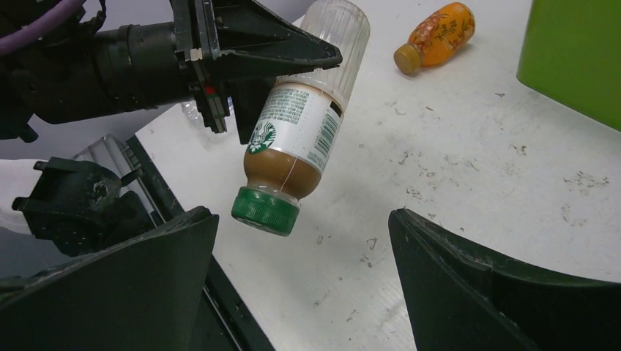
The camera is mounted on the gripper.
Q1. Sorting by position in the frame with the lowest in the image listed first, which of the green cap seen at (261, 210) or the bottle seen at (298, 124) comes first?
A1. the green cap

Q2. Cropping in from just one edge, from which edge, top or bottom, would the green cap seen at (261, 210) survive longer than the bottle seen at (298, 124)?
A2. top

